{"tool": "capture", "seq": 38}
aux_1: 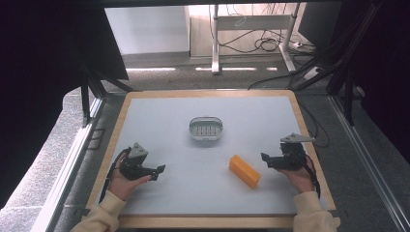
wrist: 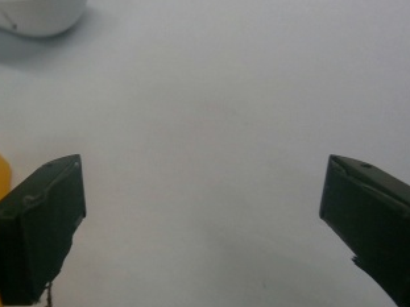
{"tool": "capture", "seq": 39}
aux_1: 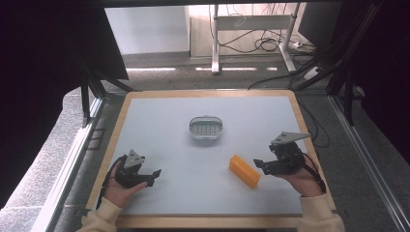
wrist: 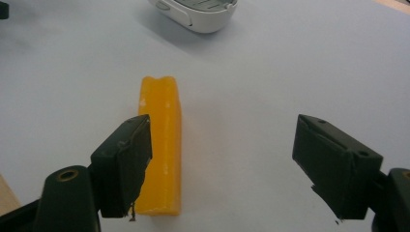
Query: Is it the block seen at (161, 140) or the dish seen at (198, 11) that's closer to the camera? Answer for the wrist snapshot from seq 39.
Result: block
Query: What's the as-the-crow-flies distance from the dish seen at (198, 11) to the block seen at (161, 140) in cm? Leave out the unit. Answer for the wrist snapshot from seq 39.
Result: 17.5
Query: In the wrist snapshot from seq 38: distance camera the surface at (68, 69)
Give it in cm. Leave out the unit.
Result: 21.0
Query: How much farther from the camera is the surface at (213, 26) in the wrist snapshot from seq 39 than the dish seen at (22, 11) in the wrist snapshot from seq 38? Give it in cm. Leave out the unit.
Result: 6.8
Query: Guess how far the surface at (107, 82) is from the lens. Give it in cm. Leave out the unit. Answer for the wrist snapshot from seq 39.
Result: 26.0
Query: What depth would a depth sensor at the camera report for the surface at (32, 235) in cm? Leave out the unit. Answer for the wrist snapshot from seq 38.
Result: 6.2
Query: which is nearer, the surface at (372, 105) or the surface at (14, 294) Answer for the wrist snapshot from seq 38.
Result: surface at (14, 294)
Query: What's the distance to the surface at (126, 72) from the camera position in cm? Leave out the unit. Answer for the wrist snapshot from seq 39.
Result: 26.6
